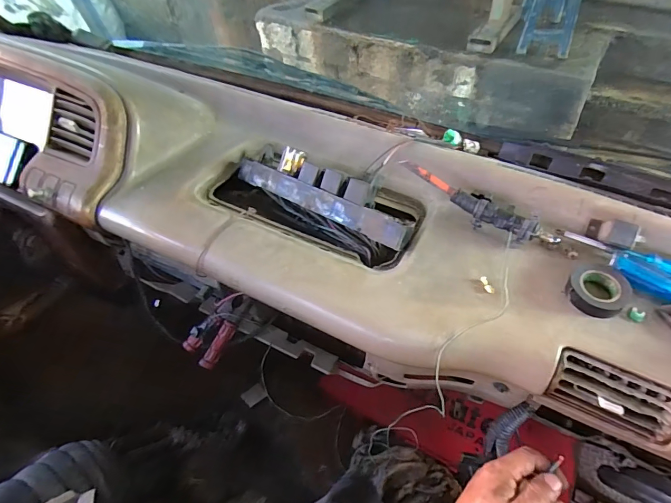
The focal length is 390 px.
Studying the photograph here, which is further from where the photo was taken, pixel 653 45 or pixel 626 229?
pixel 653 45

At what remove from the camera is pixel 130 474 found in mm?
570

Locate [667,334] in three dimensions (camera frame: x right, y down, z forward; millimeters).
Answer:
(323, 80, 359)

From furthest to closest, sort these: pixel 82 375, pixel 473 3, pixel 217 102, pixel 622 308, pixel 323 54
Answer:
pixel 473 3 → pixel 323 54 → pixel 82 375 → pixel 217 102 → pixel 622 308

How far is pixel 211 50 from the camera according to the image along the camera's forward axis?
0.78 meters

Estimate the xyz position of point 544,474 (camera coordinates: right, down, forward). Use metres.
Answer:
(0.209, 0.222, 0.377)

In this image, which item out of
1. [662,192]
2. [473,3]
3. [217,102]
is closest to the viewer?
[662,192]

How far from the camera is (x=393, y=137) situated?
0.53m

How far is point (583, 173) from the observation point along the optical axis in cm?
51.2

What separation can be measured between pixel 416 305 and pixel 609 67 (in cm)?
198.1

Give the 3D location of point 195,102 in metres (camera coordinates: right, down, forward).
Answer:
(-0.203, -0.219, 0.595)

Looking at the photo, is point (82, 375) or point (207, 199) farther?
point (82, 375)

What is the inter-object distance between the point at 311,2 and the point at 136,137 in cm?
188.9

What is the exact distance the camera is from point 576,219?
44.2 centimetres

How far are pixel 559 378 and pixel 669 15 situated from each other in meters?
2.30

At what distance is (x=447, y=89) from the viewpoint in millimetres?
1786

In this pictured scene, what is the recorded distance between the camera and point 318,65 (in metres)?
2.09

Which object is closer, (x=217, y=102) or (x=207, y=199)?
(x=207, y=199)

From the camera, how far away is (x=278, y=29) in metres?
2.07

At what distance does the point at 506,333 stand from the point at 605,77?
6.438ft

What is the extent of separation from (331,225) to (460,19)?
7.879ft

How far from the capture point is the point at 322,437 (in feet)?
2.75

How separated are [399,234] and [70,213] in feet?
1.34
